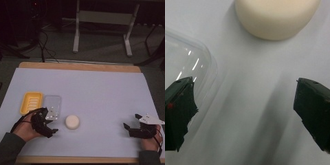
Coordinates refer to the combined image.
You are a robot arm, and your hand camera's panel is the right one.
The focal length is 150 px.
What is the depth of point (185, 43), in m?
0.15
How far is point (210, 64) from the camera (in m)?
0.14
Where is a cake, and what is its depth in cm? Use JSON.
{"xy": [277, 15], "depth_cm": 10.3}
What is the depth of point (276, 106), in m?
0.13
